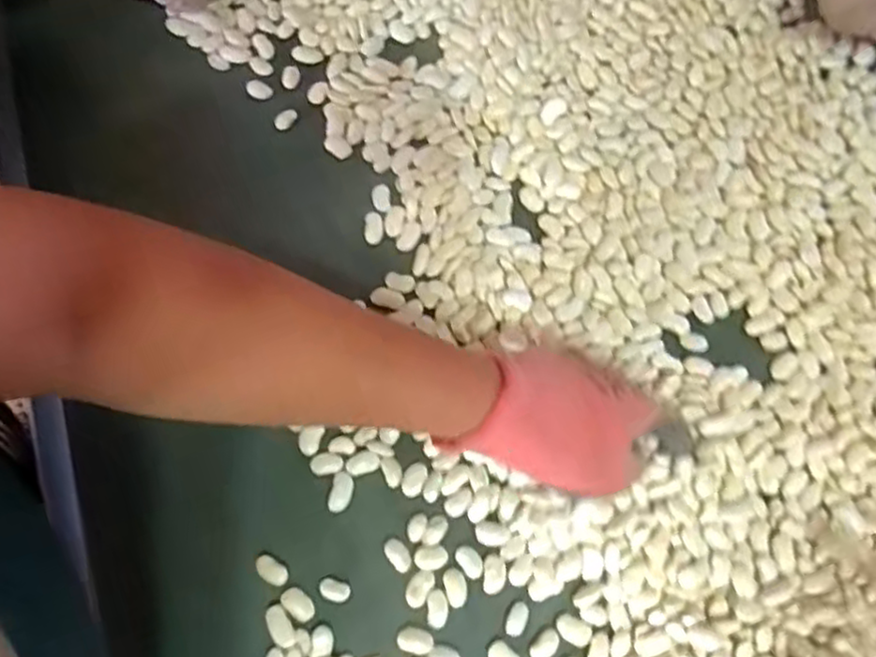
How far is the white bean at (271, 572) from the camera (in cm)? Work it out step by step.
Edge pixels: (256, 559), (286, 582)
Actual size ~ 2.3 cm
Apparent size = sqrt((286 - 256)**2 + (582 - 559)**2) = 38 px
Focal length ~ 720 px
Depth = focal length * actual size / apparent size = 720 * 2.3 / 38 = 43.6 cm
